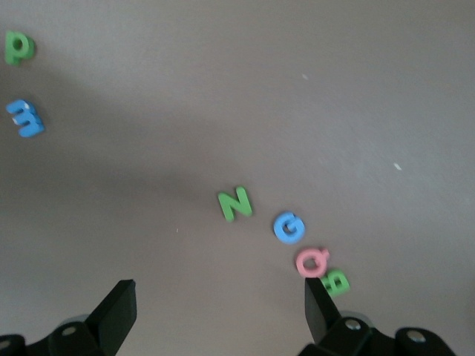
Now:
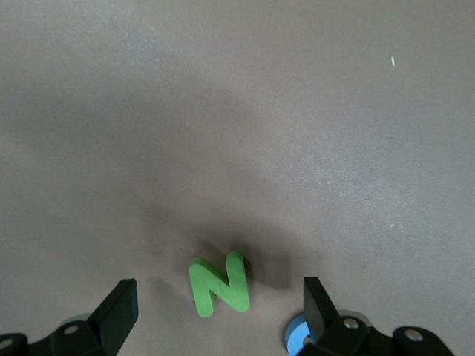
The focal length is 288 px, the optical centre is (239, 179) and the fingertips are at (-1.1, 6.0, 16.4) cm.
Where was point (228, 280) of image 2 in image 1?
[239, 200]
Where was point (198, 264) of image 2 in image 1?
[222, 193]
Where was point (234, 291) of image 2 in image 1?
[242, 204]
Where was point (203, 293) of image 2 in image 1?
[227, 208]
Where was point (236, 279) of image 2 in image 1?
[243, 200]
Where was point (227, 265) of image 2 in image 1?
[237, 192]
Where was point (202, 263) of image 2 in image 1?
[224, 193]
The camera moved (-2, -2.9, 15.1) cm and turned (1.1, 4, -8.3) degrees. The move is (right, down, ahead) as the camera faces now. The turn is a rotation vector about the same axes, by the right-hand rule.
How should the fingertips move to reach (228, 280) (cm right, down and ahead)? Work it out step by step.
In image 1: (239, 200)
Lens distortion: small
With the camera's turn undone = (239, 200) rotated by (-1.1, -4, 8.3) degrees = (215, 204)
Parallax in y = 204 − 280 = -76 px
Pixels from centre = 204 − 179 = 25 px
Depth = (focal length × move down − pixels from centre × move ahead) / parallax = (288 × (-2.9) − 25 × 15.1) / (-76) = (-835.2 − 377.5) / (-76) = -1212.7 / (-76) = 16.0 cm
Right of the camera = (x − centre x) × depth / focal length = (228 − 239) × 16.0 / 288 = -0.6 cm
Down from the camera = (y − centre y) × depth / focal length = (280 − 179) × 16.0 / 288 = 5.6 cm
Offset = (right, down, depth) − fingertips = (-0.6, 5.6, 16.0) − (-1.1, 6.0, 16.4) = (0.5, -0.4, -0.4) cm
Between the fingers? yes
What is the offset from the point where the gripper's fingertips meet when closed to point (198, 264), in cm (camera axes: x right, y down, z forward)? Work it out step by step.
In image 1: (222, 193)
Lens distortion: small
With the camera's turn undone = (222, 193) rotated by (-1.1, -4, 8.3) degrees = (199, 195)
Parallax in y = 195 − 264 = -69 px
Pixels from centre = 195 − 179 = 16 px
Depth = (focal length × move down − pixels from centre × move ahead) / parallax = (288 × (-2.9) − 16 × 15.1) / (-69) = (-835.2 − 241.6) / (-69) = -1076.8 / (-69) = 15.6 cm
Right of the camera = (x − centre x) × depth / focal length = (198 − 239) × 15.6 / 288 = -2.2 cm
Down from the camera = (y − centre y) × depth / focal length = (264 − 179) × 15.6 / 288 = 4.6 cm
Offset = (right, down, depth) − fingertips = (-2.2, 4.6, 15.6) − (-1.1, 6.0, 16.4) = (-1.1, -1.4, -0.8) cm
Between the fingers? maybe
